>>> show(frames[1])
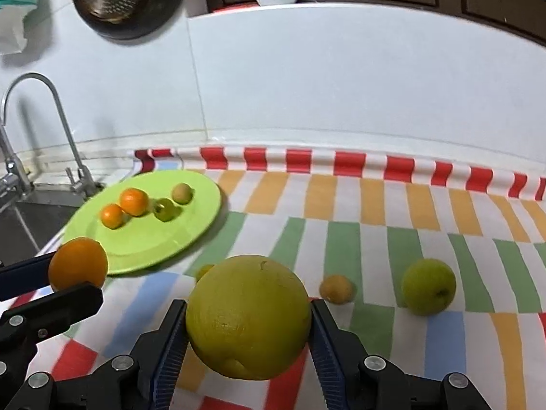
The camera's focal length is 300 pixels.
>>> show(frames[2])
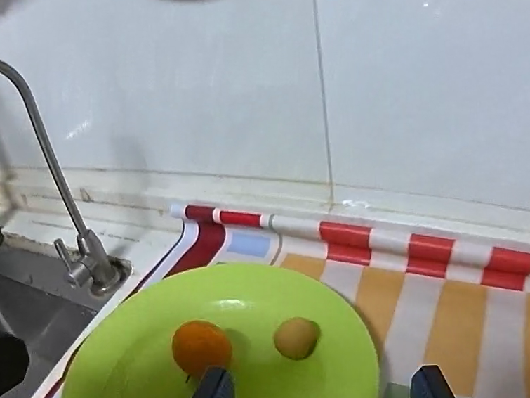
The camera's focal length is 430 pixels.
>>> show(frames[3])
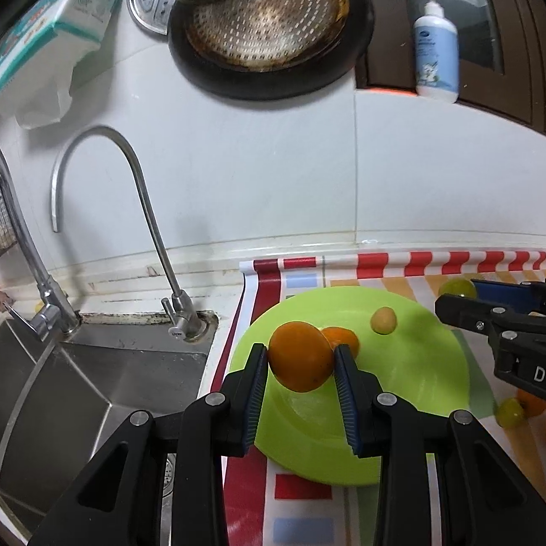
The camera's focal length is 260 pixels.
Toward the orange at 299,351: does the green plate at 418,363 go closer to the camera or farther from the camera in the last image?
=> Closer.
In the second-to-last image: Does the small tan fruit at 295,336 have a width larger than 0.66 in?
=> Yes.
